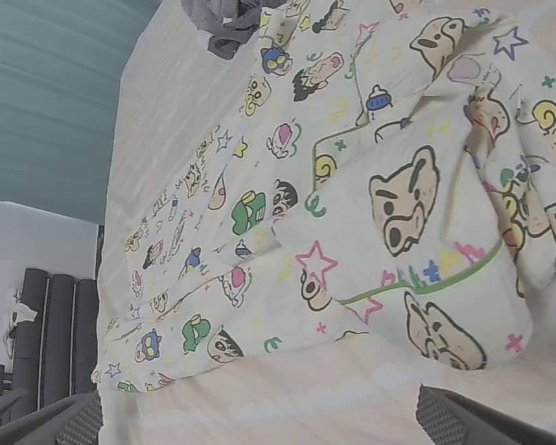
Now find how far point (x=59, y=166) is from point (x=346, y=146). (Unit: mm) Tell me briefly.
Approximately 2221 mm.
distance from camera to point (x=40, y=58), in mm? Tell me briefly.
Roughly 1349 mm.
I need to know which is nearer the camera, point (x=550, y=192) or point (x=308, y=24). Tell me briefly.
Point (x=550, y=192) is nearer.
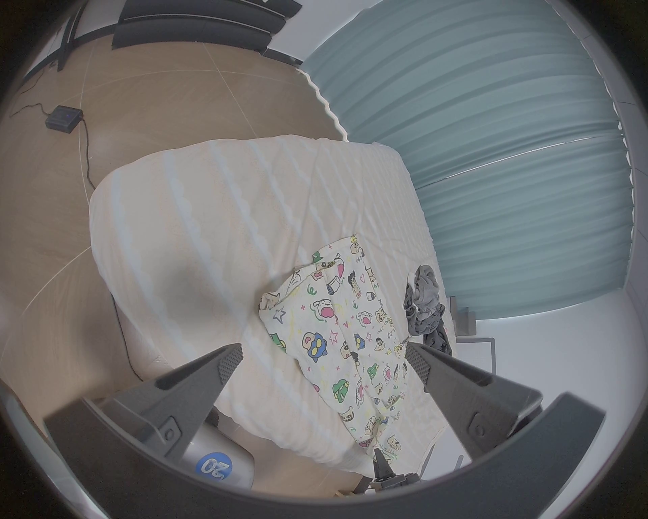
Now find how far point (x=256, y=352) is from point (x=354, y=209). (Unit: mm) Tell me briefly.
Approximately 397 mm.
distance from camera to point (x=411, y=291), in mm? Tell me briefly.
Roughly 636 mm.
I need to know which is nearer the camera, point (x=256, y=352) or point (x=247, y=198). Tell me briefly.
Point (x=256, y=352) is nearer.
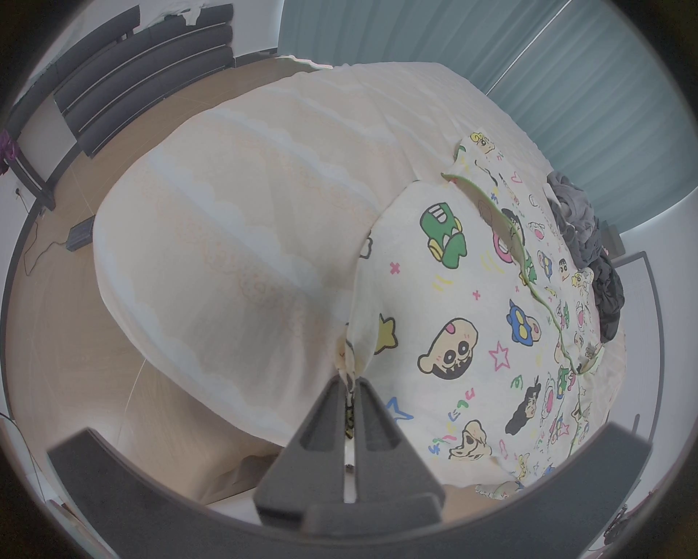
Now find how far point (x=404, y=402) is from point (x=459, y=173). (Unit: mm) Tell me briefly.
Approximately 223 mm.
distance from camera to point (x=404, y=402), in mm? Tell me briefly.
Roughly 98 mm.
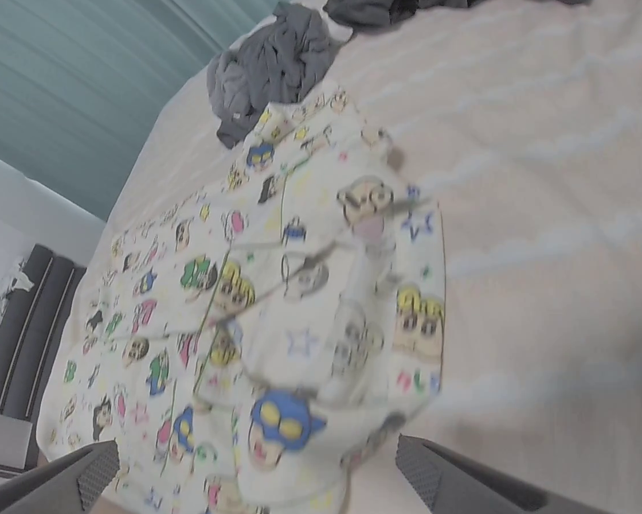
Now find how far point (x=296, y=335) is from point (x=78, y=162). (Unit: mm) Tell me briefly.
Approximately 2271 mm.
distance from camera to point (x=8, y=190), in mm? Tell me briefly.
Roughly 1342 mm.
